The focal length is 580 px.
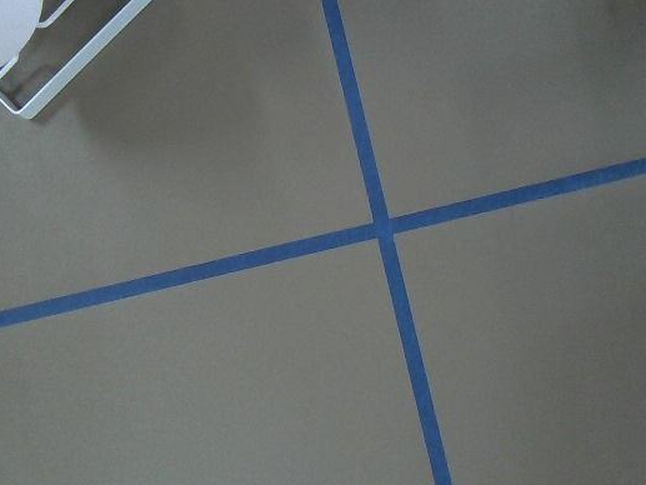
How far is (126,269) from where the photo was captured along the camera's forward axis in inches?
14.55

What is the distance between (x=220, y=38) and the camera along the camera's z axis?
371 millimetres

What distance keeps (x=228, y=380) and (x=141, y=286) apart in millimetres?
80

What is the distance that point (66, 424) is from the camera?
368 millimetres

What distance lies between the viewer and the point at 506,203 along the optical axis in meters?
0.358

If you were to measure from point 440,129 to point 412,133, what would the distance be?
1.7 centimetres

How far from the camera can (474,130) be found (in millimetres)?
361

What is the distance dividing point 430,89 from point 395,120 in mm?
30

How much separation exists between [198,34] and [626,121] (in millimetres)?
277

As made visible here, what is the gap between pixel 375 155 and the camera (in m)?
0.364

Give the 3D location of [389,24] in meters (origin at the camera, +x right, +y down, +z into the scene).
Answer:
(0.042, -0.139, 0.366)

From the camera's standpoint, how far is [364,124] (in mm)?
365

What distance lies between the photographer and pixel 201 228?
14.48 inches

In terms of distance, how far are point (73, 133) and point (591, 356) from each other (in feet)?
1.159

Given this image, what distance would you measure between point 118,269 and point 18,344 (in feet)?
0.257

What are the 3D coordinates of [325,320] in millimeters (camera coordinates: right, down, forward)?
(2, 48, 362)

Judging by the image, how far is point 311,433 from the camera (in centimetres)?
36.0

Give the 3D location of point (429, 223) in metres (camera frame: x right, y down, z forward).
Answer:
(0.066, -0.012, 0.361)
